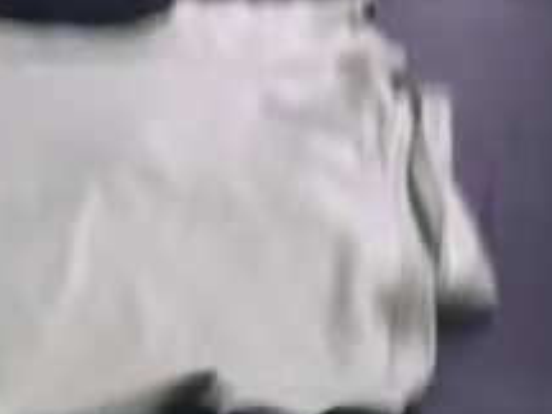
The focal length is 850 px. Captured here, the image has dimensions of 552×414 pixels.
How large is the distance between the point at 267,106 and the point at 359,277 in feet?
0.62

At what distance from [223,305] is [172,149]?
15.0cm

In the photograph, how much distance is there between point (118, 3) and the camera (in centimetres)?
72.0

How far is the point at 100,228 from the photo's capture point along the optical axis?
16.08 inches

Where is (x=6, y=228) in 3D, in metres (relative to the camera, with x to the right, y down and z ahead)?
(-0.135, 0.011, 0.408)

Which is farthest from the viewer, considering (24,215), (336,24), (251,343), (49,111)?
(336,24)

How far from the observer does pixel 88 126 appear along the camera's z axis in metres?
0.51

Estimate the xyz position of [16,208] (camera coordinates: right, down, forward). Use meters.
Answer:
(-0.135, 0.001, 0.425)

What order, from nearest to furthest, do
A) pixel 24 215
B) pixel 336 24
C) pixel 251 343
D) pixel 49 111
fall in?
pixel 251 343
pixel 24 215
pixel 49 111
pixel 336 24

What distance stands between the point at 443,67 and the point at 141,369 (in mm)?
354

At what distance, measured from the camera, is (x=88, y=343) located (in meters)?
0.34

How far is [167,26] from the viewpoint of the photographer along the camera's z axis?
0.66 meters

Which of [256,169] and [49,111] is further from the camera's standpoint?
[49,111]

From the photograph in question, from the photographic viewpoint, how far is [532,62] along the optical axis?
59.5 centimetres

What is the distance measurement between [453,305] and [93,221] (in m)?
0.18

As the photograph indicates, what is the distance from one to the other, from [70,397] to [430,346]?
0.14 meters

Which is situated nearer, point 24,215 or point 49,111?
point 24,215

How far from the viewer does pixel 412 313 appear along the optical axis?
34.5 cm

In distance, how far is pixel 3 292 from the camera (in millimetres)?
364

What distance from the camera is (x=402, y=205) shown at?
431 mm

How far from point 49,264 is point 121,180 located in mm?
83

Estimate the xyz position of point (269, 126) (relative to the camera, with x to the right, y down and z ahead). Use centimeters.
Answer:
(-0.5, -4.7, 50.4)
